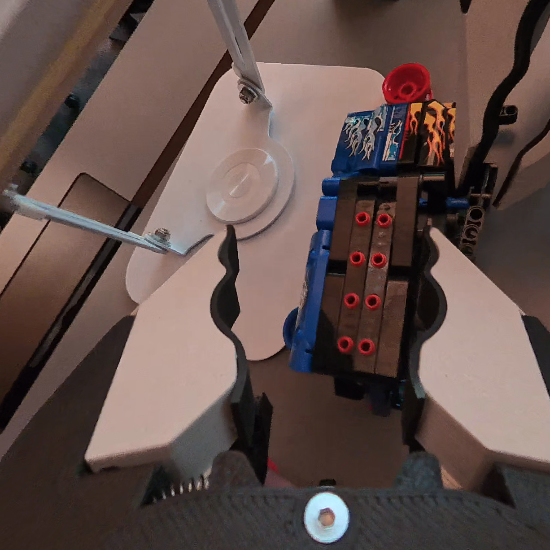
The camera is separated from pixel (221, 162) by 0.29 m.
Taking depth into account, pixel (308, 327) and pixel (24, 399) are 0.32 m apart.
Between pixel (426, 128) and pixel (354, 366), the one that comes first in depth is pixel (354, 366).
The Euclidean distance from pixel (354, 366) to pixel (426, 128) measures 0.11 m.
The camera is separated from pixel (123, 84) by 0.42 m.
